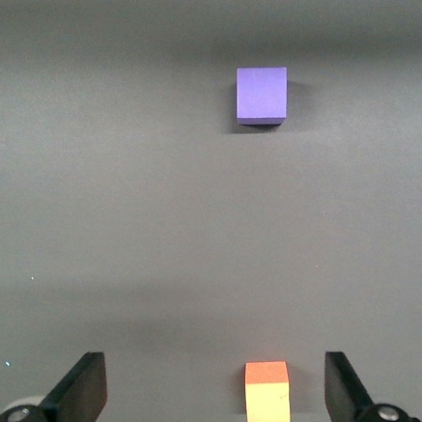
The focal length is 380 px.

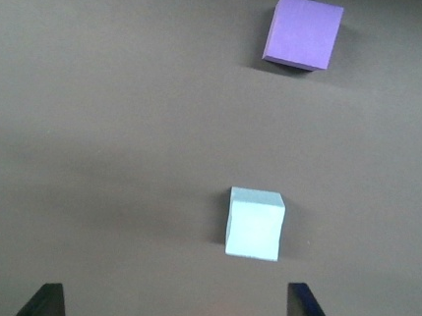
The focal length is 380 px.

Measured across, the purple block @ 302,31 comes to 2.5 inches.
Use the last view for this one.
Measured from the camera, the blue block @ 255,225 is 15.8 inches away.
